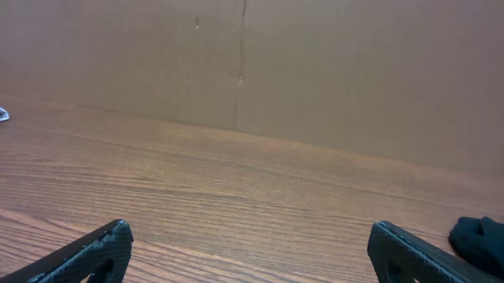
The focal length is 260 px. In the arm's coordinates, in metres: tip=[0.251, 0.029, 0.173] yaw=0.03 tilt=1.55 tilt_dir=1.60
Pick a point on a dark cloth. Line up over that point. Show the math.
Dark cloth: at (476, 234)
Where the gripper would land: below the image
Error right in the image: about 0.351 m
Error up in the image: about 0.204 m
Image right, in the arm's axes = (cos(yaw), sin(yaw)) = (cos(0.03), sin(0.03)) = (1.000, 0.030)
Image up, in the arm's axes = (-sin(yaw), cos(yaw)) = (-0.030, 1.000)
Move = error right * image right + error up * image up = 0.351 * (1.000, 0.030) + 0.204 * (-0.030, 1.000) = (0.345, 0.215) m
Goal = tip + move = (0.251, 0.029) + (0.345, 0.215) = (0.596, 0.244) m
Distance to move = sqrt(0.345^2 + 0.215^2) = 0.407 m
Lined up before the move (within 0.02 m)? 0.407 >= 0.02, so no
